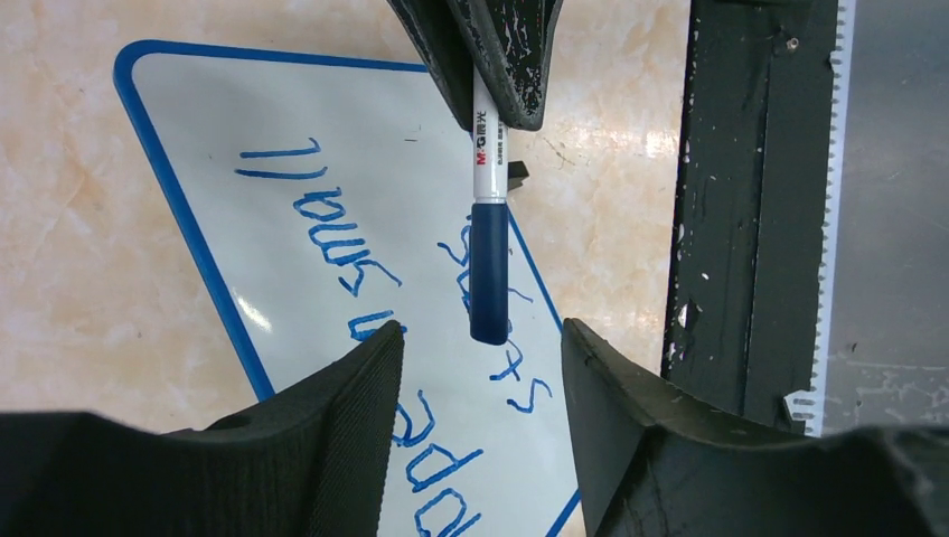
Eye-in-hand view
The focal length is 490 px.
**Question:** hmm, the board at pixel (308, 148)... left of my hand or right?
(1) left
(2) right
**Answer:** 1

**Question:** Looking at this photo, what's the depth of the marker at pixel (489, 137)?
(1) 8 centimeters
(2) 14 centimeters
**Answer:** 2

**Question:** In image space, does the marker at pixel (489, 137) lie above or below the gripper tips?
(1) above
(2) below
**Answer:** 1

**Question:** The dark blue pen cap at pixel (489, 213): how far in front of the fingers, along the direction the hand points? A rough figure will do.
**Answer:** 2 centimeters.

